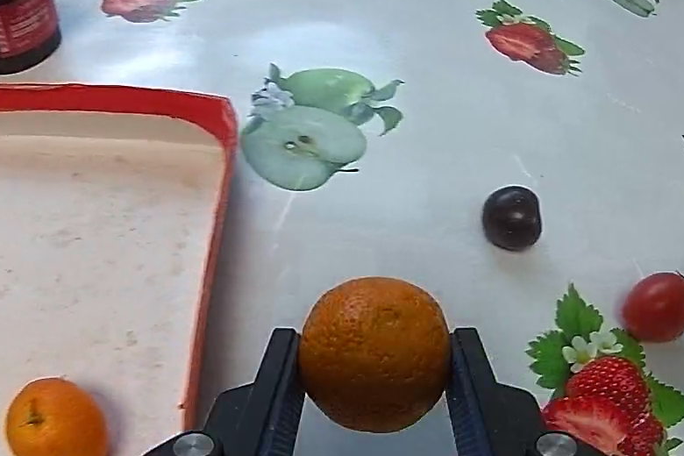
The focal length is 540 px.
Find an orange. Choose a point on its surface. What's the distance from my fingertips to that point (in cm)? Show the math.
Where the fingertips would meet: at (371, 346), depth ≈ 13.1 cm
Orange: at (374, 354), depth ≈ 10.5 cm
Ahead = object depth - fingertip depth = 10.5 - 13.1 = -2.6 cm
Right of the fingertips ≈ 0.1 cm
Down from the fingertips ≈ -0.5 cm
Distance = sqrt(ahead^2 + right^2 + down^2) = sqrt((-2.6)^2 + 0.1^2 + (-0.5)^2) = 2.6 cm
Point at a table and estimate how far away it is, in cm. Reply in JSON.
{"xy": [488, 122], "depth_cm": 29.1}
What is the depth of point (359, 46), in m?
0.319
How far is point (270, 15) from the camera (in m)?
0.331
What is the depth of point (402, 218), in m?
0.241
